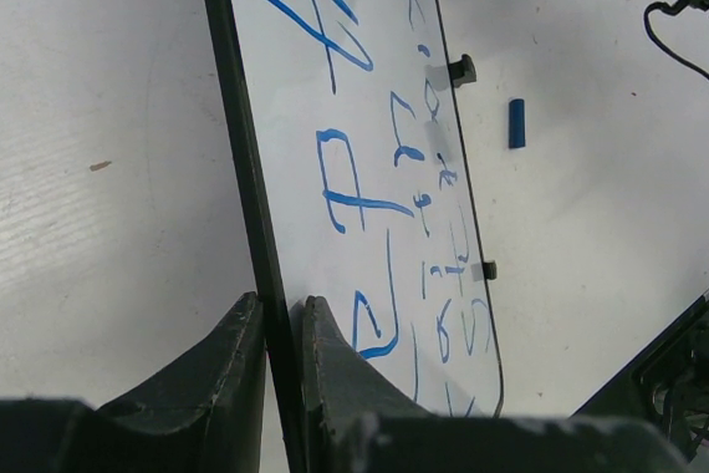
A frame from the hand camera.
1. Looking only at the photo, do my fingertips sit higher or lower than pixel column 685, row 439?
higher
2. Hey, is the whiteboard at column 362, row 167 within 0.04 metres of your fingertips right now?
no
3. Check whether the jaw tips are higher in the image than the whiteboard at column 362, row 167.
no
